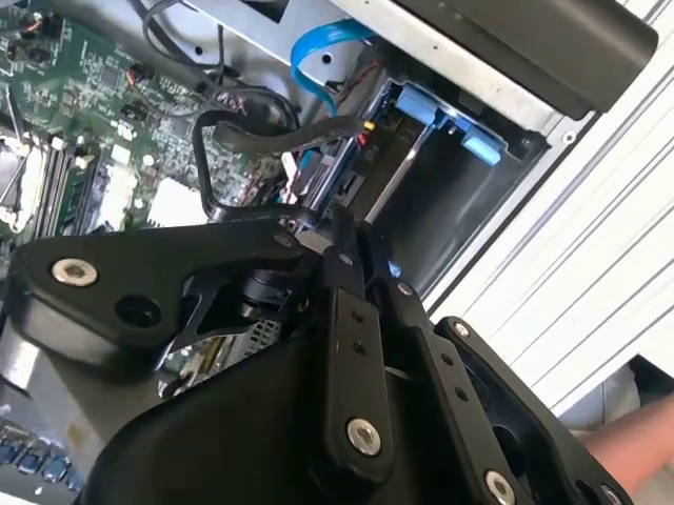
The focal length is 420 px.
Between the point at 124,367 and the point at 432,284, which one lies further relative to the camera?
the point at 432,284

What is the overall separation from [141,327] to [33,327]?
0.016 metres

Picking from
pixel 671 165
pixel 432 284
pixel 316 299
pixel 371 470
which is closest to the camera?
pixel 371 470

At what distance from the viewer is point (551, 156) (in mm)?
163

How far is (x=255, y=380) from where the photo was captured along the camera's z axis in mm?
76

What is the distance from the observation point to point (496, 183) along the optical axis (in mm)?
194

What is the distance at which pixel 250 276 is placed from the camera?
0.348 ft

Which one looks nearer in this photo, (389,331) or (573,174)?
(389,331)

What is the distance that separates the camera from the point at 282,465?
64 mm

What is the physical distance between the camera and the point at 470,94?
0.532ft

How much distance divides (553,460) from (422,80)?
0.455 feet

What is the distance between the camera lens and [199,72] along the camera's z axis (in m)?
0.298

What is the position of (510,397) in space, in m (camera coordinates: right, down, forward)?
(0.042, 0.035, 0.100)

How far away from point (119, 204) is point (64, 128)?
7.0 centimetres

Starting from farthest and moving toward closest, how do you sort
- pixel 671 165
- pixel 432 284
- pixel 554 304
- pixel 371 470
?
pixel 554 304 → pixel 671 165 → pixel 432 284 → pixel 371 470

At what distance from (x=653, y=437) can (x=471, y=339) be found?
603 mm

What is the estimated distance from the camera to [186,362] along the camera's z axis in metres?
0.417

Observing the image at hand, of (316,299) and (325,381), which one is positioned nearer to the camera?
(325,381)

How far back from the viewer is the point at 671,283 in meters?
0.365

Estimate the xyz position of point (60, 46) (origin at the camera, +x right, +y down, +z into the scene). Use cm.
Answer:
(-19.9, -14.8, 29.8)

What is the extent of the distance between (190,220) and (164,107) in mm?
90

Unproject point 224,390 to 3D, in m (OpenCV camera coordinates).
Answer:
(-0.019, 0.024, 0.071)

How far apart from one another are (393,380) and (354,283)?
3.2cm
